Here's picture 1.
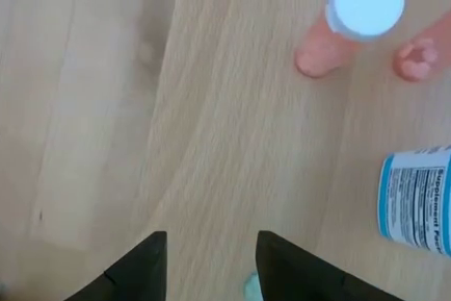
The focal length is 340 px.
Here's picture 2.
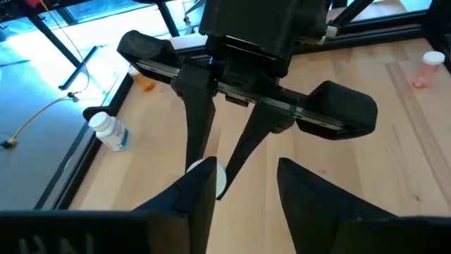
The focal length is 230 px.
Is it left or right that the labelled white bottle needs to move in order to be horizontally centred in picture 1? left
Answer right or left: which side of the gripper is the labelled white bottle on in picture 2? left
